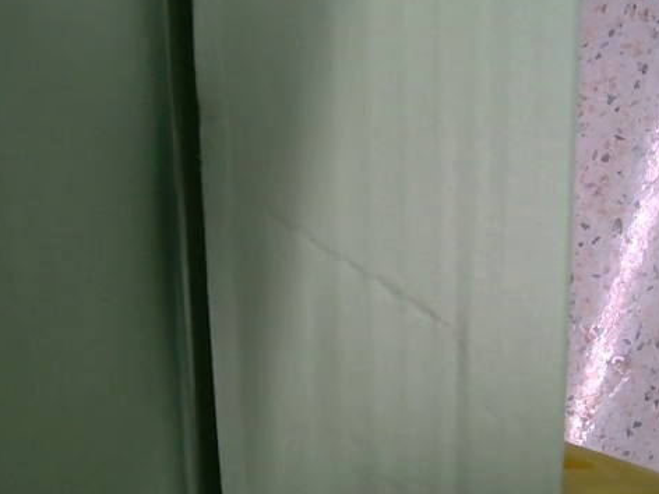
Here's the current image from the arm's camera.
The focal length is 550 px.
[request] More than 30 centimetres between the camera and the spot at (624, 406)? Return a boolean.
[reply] false
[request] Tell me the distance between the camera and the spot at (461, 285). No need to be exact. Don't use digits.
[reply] five centimetres
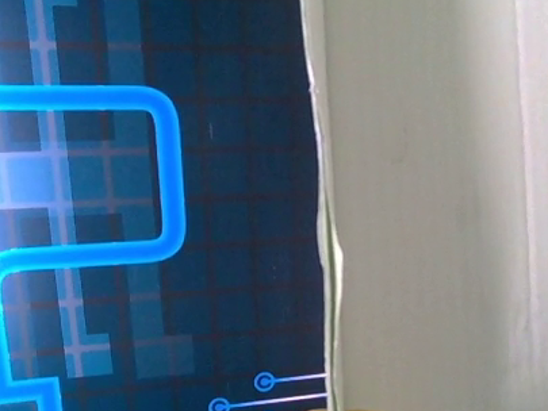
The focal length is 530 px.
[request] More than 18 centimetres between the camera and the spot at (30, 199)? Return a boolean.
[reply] true
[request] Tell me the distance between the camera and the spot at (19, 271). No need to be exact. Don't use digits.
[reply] forty-one centimetres
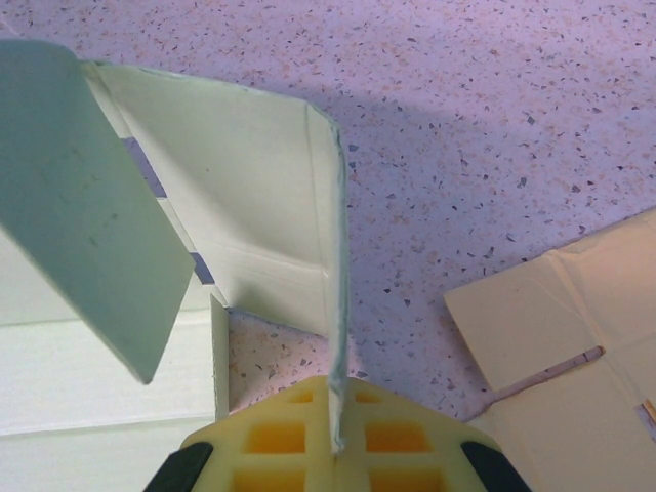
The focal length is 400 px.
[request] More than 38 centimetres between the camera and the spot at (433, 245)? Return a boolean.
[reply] false
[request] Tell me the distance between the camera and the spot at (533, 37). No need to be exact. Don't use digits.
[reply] nineteen centimetres
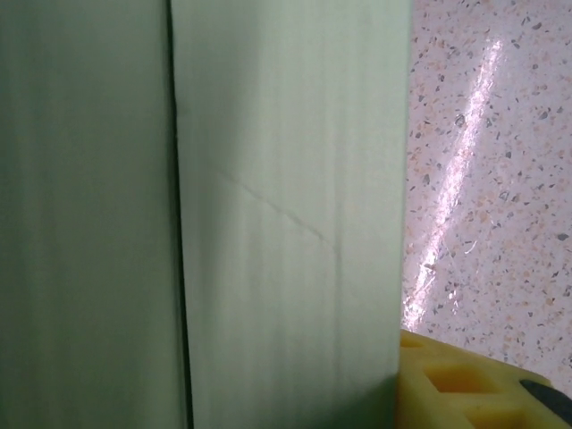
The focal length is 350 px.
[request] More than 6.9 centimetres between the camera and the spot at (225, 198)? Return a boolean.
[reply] false
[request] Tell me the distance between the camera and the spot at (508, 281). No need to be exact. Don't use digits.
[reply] seventeen centimetres
